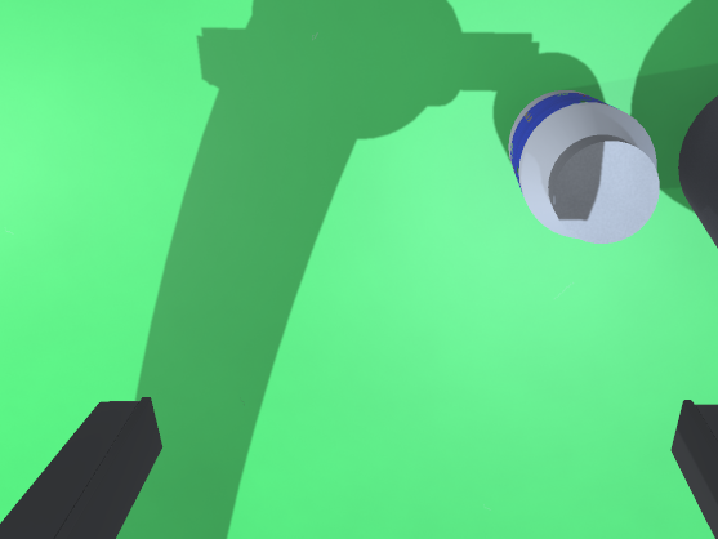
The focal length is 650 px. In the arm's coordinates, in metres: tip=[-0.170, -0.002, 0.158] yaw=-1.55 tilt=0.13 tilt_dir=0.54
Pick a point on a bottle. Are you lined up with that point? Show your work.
Bottle: pixel (584, 166)
Where the gripper would land: (445, 191)
Gap right in the image ≈ 0.042 m
Gap up in the image ≈ 0.028 m
Image right, in the arm's axes = (cos(yaw), sin(yaw)) = (cos(-1.55), sin(-1.55)) = (0.021, -1.000)
Image up, in the arm's axes = (-sin(yaw), cos(yaw)) = (1.000, 0.021)
Move = gap right * image right + gap up * image up = 0.042 * (0.021, -1.000) + 0.028 * (1.000, 0.021) = (0.029, -0.041) m
New position = tip + move = (-0.170, -0.002) + (0.029, -0.041) = (-0.141, -0.043) m
Length of the move = sqrt(0.029^2 + (-0.041)^2) = 0.050 m
Lined up (within 0.02 m)? 0.050 >= 0.02, so no
